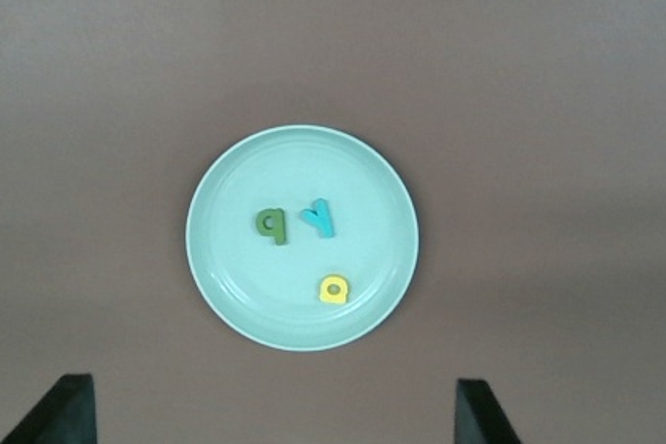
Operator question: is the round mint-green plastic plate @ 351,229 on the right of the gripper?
yes
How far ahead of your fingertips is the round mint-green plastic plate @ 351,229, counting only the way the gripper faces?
37.7 cm
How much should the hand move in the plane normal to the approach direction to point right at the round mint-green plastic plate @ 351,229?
right 4.1 cm, down 3.7 cm
